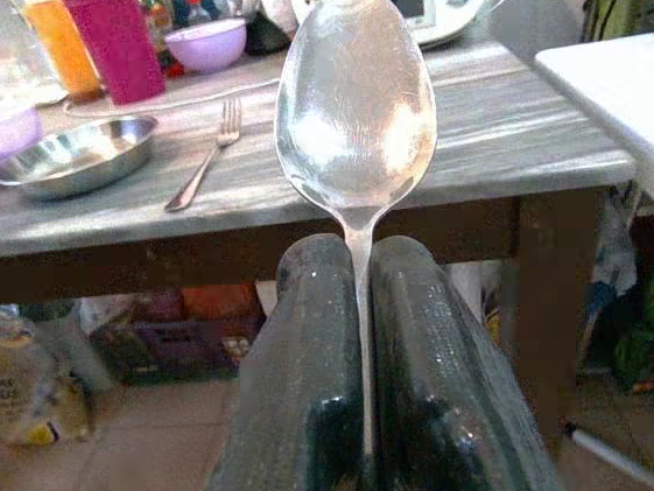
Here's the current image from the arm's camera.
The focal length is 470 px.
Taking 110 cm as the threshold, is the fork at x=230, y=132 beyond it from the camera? no
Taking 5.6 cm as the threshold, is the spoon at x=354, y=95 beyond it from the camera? yes
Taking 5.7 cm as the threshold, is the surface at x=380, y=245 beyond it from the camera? yes
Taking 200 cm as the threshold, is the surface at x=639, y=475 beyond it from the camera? no
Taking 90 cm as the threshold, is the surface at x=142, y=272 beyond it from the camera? no
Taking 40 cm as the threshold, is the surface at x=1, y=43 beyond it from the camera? yes
